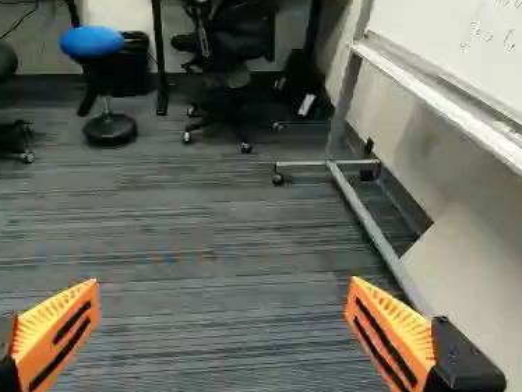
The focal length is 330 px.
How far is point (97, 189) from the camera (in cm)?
167.9
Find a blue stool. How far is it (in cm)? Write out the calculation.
Position in the image: (92, 45)
Opposite edges: (90, 27), (106, 144)
Apparent size = √((106 - 90)² + (144 - 27)²) = 118 px
Physical size ≈ 60.5 cm
Distance from the camera = focal length · physical size / apparent size = 330 · 60.5 / 118 = 169.2 cm
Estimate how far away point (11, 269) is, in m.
1.278
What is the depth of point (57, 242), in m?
1.395
